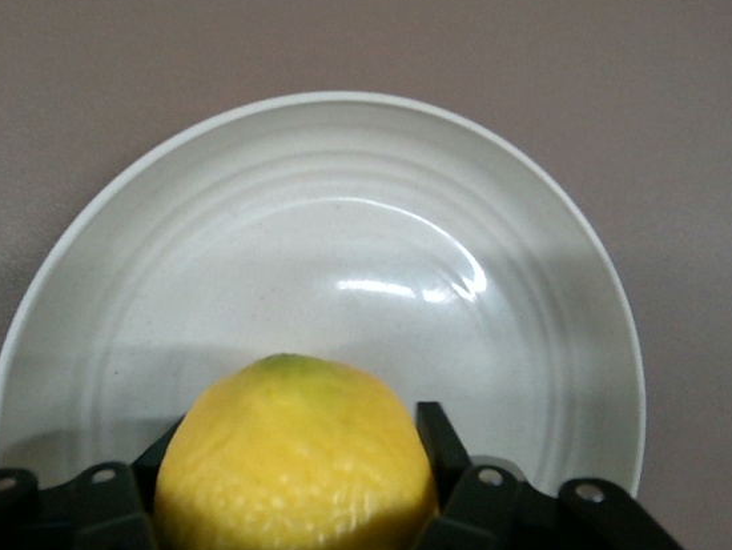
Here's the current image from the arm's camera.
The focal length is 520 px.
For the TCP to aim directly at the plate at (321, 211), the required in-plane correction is 0 inches right and 3 inches up.
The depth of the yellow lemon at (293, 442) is 4 inches.
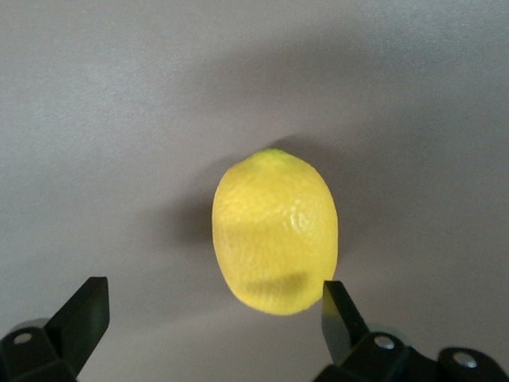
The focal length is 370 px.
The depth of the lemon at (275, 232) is 6 inches.
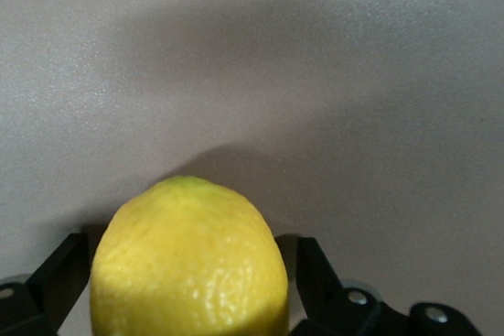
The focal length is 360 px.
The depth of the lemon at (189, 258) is 4 inches.
